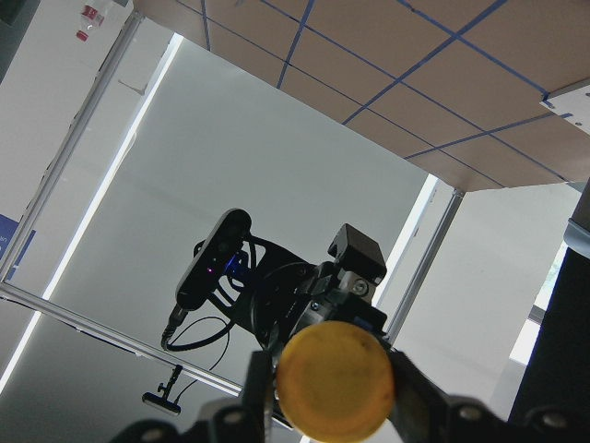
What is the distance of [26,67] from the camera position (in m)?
2.22

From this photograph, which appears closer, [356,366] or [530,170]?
[356,366]

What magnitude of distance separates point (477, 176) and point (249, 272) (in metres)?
1.11

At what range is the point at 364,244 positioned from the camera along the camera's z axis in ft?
0.90

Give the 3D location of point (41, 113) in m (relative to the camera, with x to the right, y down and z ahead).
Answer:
(-1.353, -0.569, 2.260)

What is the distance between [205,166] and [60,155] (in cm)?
102.5

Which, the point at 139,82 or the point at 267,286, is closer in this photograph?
the point at 267,286

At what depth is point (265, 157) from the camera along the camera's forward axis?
2.30 metres

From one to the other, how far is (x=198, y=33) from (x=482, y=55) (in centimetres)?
82.8

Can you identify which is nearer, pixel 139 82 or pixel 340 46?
pixel 340 46

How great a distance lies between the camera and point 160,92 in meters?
2.19

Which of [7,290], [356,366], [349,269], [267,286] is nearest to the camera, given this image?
[356,366]

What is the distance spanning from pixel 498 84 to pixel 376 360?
0.77 metres

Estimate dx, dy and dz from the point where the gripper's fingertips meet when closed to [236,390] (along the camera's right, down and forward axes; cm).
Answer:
(-23.3, 56.0, 140.7)

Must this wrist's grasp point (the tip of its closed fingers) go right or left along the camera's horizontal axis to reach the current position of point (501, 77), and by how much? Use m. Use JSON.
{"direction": "right", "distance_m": 0.345}

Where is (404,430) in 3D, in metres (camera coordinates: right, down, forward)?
(0.034, 0.067, 0.138)

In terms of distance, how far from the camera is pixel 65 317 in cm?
136.2

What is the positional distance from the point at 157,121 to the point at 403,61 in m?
1.66

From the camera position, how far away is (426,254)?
1611 mm

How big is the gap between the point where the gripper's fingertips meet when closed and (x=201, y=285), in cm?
17.7

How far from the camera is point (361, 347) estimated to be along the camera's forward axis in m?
0.14

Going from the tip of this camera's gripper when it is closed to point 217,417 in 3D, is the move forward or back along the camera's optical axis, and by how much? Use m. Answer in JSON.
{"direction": "back", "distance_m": 0.050}

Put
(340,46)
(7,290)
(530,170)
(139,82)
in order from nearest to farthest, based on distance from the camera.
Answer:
(340,46)
(530,170)
(7,290)
(139,82)

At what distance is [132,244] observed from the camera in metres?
2.26

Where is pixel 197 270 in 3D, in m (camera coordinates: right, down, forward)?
(-0.073, 0.036, 0.317)

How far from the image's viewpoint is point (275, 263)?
1.068 ft

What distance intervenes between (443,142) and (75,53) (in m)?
2.02
